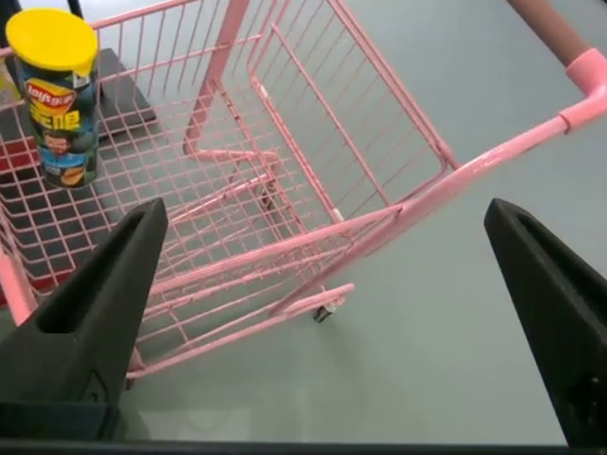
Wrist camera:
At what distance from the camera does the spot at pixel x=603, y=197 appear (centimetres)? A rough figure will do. About 163 centimetres.
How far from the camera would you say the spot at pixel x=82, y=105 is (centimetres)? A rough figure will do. Roughly 41 centimetres from the viewpoint.
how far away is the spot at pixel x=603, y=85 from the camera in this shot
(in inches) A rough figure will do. Around 17 inches.
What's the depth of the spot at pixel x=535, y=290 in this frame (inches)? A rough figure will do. It's 4 inches away.
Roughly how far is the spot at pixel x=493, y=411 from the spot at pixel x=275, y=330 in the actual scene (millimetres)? It's about 668 millimetres.
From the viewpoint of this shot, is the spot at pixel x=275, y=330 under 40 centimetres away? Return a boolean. False
